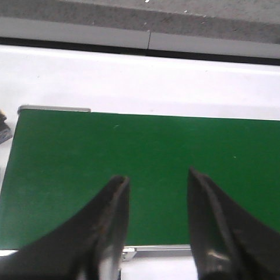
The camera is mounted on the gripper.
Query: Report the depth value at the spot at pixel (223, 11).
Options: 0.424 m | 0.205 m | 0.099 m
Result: 0.424 m
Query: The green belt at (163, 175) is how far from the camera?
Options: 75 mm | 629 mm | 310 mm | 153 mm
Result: 310 mm
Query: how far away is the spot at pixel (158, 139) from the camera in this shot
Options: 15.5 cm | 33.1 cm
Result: 33.1 cm
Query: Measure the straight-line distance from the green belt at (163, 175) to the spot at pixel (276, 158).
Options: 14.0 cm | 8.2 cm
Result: 14.0 cm
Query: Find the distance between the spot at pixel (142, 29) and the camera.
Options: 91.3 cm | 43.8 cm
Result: 43.8 cm
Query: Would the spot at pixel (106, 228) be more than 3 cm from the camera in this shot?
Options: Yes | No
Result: Yes
